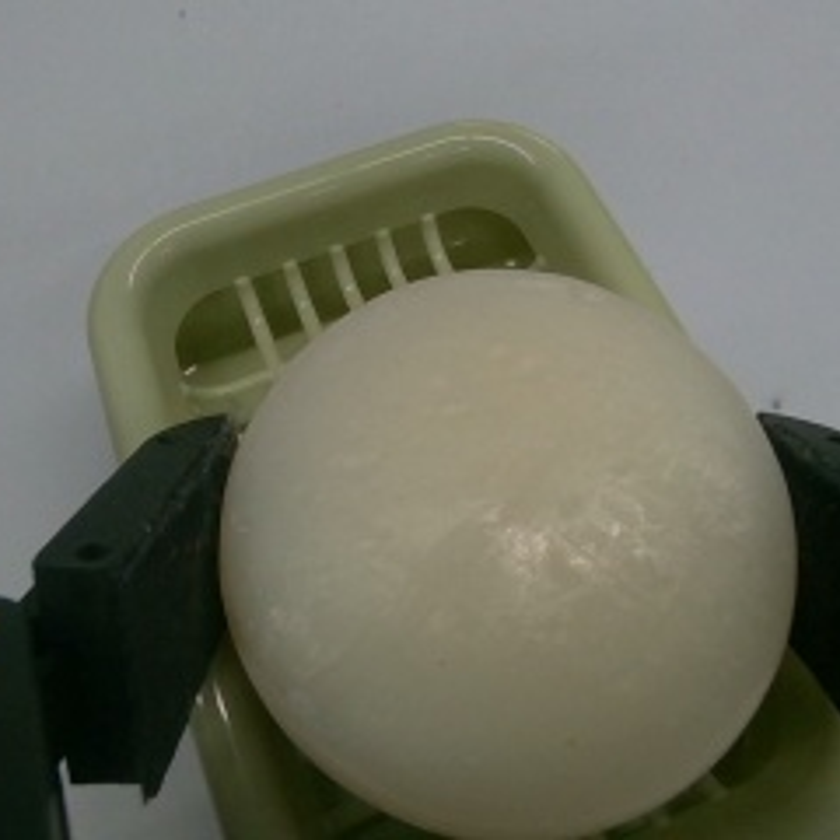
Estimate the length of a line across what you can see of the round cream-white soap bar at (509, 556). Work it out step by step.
Actual span ≈ 5.9 cm
Opposite edges: (222, 556), (792, 556)
Span in the image = 792 - 222 = 570 px
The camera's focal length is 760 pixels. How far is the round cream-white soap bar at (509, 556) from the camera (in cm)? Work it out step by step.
Distance = focal length × actual span / span in the image = 760 × 5.9 / 570 = 7.9 cm
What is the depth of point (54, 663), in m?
0.067
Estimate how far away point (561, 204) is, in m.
0.126
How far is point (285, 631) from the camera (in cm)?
7.3
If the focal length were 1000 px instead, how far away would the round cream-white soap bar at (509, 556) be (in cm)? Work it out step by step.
Distance = focal length × actual span / span in the image = 1000 × 5.9 / 570 = 10.4 cm
